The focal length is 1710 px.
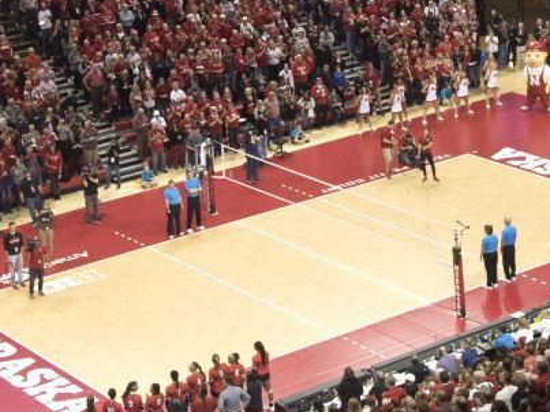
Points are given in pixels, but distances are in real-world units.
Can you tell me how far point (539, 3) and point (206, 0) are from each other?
10782 mm

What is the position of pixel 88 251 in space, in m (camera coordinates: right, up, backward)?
(-3.79, -0.93, -34.70)

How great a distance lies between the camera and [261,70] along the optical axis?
136 feet

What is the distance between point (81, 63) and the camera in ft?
134

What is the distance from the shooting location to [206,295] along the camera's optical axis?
32.0 metres

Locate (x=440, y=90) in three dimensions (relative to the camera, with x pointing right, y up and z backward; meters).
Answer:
(4.07, 2.83, -42.17)

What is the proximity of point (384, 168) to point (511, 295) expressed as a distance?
26.3 feet

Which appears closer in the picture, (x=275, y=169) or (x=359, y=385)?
(x=359, y=385)

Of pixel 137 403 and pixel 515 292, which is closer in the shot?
pixel 137 403

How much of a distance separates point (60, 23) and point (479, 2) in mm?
12808

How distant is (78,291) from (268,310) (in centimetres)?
398

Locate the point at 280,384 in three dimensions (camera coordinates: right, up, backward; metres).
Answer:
(0.09, -2.94, -28.12)

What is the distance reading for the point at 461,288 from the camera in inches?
1186

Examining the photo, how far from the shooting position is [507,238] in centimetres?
3116

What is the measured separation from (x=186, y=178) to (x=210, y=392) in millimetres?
11200

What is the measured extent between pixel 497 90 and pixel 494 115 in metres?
1.62

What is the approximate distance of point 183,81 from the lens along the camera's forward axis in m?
40.3

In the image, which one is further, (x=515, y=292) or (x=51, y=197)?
(x=51, y=197)

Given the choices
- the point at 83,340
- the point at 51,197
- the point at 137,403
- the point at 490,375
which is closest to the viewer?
the point at 490,375

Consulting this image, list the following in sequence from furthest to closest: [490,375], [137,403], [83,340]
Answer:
[83,340]
[137,403]
[490,375]

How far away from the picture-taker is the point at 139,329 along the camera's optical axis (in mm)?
30662

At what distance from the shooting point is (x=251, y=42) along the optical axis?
42033mm

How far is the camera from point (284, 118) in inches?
1607
